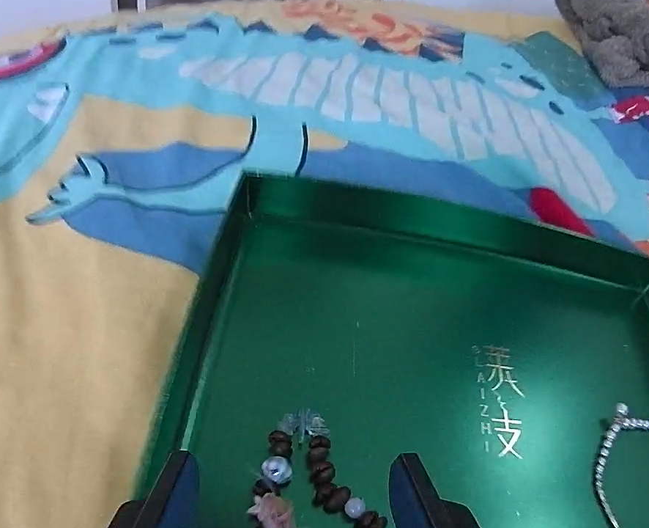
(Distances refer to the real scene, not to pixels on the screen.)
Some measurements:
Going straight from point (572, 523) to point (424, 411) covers 4 in.
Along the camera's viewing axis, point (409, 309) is 9 in out.
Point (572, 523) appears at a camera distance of 6 in.
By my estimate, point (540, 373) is 8 in from the camera.
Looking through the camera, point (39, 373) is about 7 in away.
